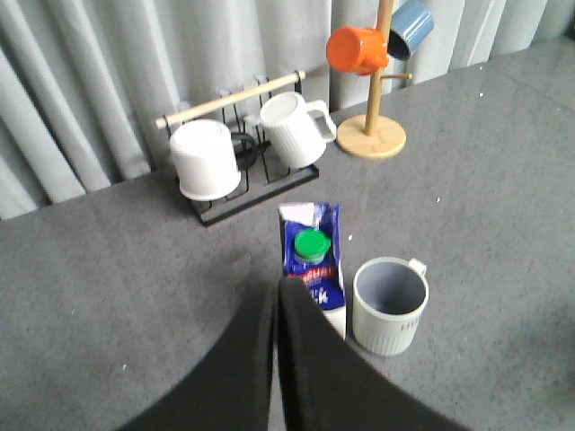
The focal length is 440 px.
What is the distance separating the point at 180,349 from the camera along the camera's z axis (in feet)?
1.86

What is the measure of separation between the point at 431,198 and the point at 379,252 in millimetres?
144

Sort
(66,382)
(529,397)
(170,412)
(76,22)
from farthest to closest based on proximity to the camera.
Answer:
(76,22), (66,382), (529,397), (170,412)

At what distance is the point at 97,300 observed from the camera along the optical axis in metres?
0.62

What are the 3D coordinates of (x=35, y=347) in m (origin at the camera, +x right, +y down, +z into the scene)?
(-0.328, 0.198, 0.578)

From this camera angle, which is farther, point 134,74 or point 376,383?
point 134,74

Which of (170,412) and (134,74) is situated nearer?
(170,412)

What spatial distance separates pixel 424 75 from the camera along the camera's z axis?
0.96 m

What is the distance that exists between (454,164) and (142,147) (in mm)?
558

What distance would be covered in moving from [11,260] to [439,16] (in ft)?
2.86

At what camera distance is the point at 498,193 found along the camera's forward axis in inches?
28.33

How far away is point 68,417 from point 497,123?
0.83 meters

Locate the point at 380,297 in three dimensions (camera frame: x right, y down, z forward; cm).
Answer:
(11.9, 13.1, 56.6)

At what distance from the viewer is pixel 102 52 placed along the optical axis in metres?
0.67

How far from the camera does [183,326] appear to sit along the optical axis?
0.59 m

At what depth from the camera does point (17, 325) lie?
0.60m

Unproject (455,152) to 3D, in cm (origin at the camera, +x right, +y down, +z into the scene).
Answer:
(30.5, -7.8, 80.1)

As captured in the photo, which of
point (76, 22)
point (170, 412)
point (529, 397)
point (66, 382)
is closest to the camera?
point (170, 412)

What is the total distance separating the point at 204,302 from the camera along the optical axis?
617mm

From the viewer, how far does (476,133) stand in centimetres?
83.2

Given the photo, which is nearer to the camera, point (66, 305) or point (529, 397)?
point (529, 397)

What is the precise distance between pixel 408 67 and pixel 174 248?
606 millimetres

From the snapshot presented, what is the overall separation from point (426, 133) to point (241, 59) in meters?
0.38
